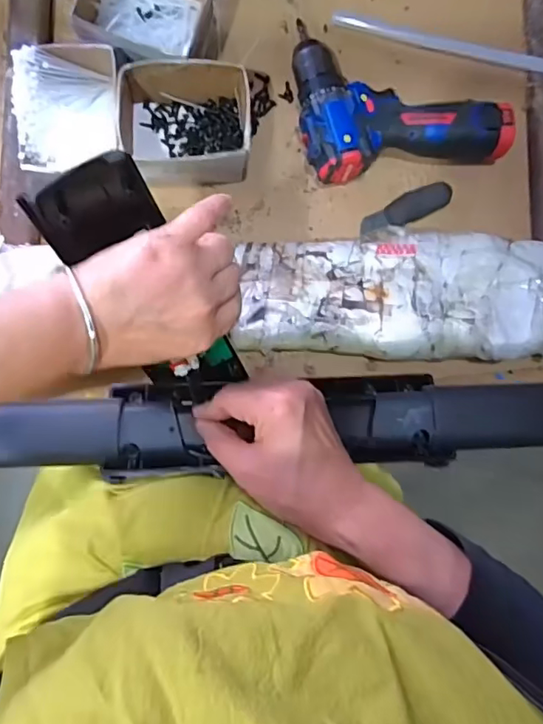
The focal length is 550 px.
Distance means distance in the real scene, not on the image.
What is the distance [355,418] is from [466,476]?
130.0 centimetres

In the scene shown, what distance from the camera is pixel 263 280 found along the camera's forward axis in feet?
1.691

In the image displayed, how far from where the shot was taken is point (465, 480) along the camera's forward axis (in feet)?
5.244

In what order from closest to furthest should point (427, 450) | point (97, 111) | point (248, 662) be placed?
point (248, 662) < point (427, 450) < point (97, 111)

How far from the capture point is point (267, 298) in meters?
0.509

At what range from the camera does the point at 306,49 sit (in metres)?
0.530

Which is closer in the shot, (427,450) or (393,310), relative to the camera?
(427,450)

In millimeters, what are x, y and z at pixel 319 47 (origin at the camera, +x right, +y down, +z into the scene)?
(49, -321, 530)

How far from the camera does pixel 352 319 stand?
0.511 m

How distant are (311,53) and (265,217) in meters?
0.172

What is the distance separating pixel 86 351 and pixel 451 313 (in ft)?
1.171

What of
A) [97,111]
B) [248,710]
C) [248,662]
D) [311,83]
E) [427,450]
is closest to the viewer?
[248,710]

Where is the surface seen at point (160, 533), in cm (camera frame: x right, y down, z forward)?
(-6.8, 10.3, 34.5)

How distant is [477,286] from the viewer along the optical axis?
20.86 inches

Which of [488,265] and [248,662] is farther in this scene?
[488,265]

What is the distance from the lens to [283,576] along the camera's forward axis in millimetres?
258

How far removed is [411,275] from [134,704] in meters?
0.430

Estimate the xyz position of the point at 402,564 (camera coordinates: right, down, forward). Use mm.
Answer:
(74, 113, 330)

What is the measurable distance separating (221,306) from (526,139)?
0.435m

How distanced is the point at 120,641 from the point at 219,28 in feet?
1.877

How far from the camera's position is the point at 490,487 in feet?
5.132

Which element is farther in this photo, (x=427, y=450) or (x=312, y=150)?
(x=312, y=150)

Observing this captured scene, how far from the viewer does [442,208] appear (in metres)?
0.565
